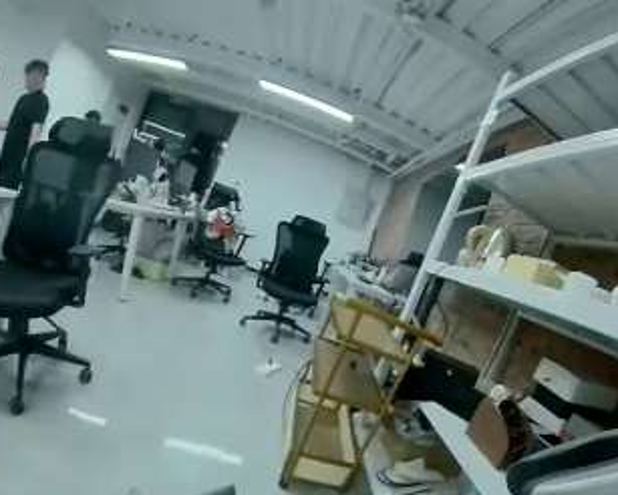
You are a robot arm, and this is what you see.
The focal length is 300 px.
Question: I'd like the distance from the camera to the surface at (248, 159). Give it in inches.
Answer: ~220in

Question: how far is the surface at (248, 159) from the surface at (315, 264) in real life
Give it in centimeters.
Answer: ~309cm

